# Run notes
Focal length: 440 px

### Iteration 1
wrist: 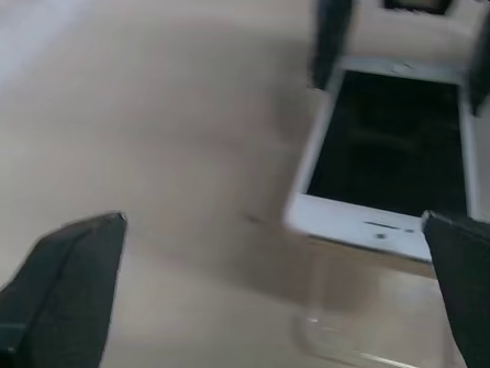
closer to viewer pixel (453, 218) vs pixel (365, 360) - pixel (453, 218)
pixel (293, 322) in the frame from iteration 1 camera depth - 16.8 centimeters

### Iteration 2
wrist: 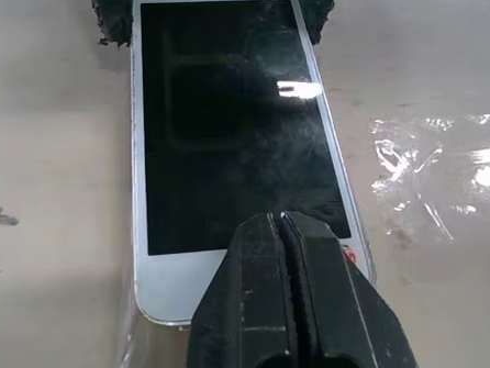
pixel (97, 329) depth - 10.0 centimeters
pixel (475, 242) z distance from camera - 11.5 centimeters
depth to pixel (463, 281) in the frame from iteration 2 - 10.8 centimeters
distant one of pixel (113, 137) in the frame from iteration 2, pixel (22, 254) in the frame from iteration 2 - pixel (113, 137) in the frame from iteration 2
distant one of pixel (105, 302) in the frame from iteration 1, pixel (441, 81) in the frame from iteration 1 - pixel (441, 81) in the frame from iteration 1
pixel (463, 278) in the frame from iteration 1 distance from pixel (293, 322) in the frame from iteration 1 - 9.5 centimeters
